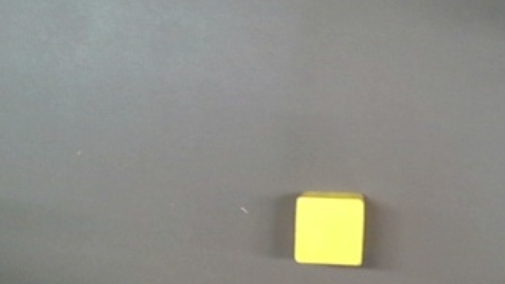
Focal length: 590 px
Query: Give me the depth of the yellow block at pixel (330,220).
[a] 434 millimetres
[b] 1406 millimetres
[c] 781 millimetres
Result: a
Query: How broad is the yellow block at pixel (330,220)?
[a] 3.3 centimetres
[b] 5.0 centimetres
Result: b
